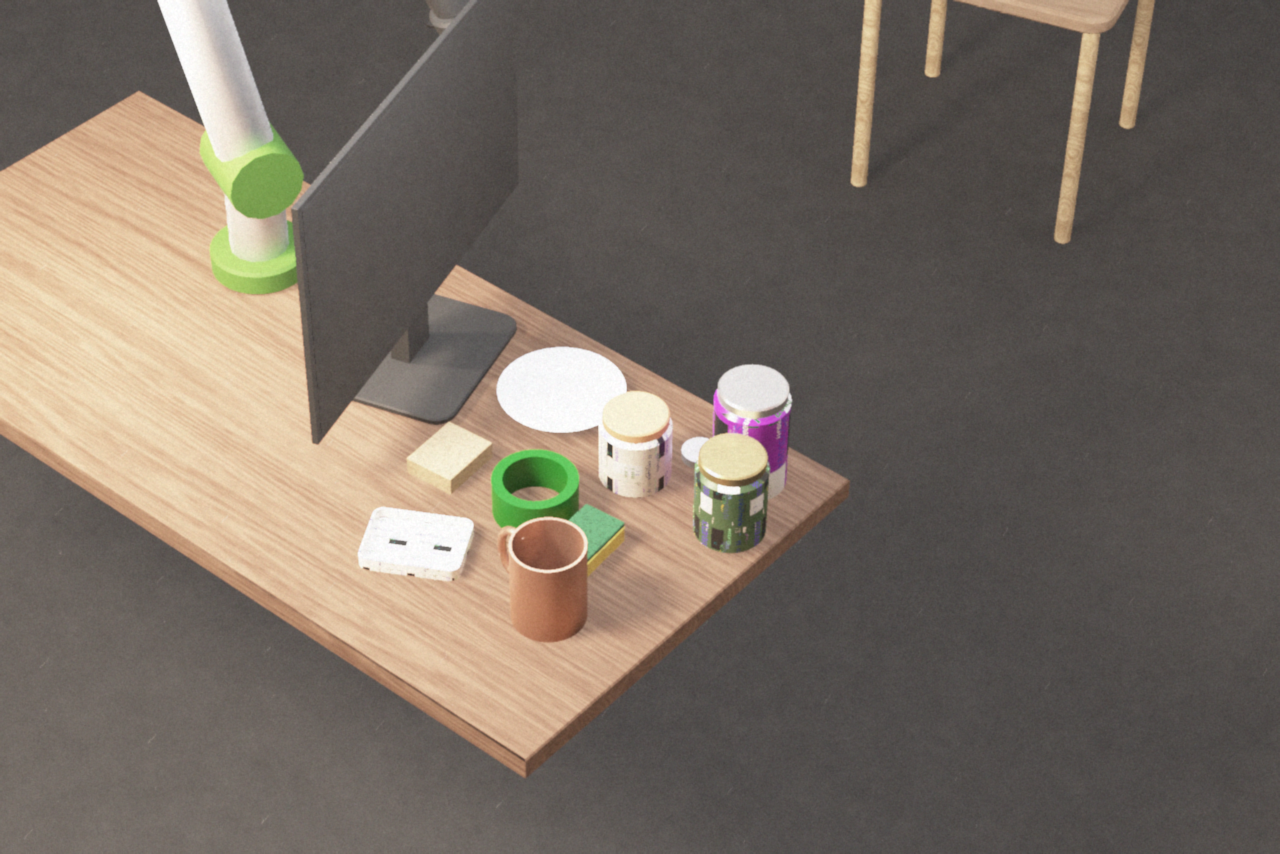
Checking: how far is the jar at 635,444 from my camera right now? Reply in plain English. About 317 cm.
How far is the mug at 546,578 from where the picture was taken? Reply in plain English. 299 cm or so.
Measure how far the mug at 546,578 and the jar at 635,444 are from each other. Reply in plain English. I get 25 cm.
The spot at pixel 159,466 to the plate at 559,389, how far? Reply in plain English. Approximately 49 cm.
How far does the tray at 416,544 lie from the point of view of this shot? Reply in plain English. It's 316 cm away.
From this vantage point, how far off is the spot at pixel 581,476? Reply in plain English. Maybe 326 cm.
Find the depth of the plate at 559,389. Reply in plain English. It's 337 cm away.
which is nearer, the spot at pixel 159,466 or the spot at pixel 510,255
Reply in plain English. The spot at pixel 159,466 sits closer.
